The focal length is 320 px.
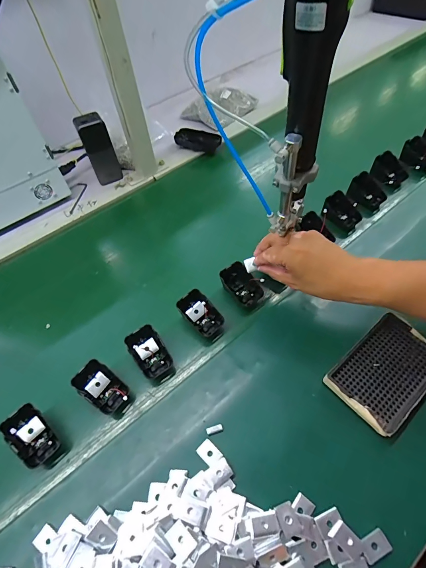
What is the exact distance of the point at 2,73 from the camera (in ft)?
1.572

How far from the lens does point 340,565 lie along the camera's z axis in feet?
1.041

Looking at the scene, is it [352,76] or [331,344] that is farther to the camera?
[352,76]

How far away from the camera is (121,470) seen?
0.374 m

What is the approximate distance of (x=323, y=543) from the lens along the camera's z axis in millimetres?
327

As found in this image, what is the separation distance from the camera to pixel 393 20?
3.768 ft

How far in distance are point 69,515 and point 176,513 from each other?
12.2 centimetres

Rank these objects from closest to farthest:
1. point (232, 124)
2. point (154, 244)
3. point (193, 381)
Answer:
point (193, 381) → point (154, 244) → point (232, 124)

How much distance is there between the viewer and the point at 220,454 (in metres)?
0.373

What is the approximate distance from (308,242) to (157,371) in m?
0.265

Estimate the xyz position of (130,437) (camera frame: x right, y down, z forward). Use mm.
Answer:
(-104, 193, 399)

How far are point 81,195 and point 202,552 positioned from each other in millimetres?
643

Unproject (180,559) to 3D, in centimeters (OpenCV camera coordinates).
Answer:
(-3.1, 25.9, 29.9)

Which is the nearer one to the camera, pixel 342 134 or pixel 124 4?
pixel 124 4

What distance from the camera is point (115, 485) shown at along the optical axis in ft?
1.192

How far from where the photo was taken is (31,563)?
32.6cm

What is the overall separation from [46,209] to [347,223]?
590 millimetres

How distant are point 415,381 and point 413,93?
4.469 ft

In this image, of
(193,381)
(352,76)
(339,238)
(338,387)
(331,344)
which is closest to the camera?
(338,387)

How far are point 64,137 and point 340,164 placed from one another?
1.382 metres

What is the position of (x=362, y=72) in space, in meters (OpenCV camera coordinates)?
(0.518, -0.734, 1.101)

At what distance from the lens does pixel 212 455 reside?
374mm
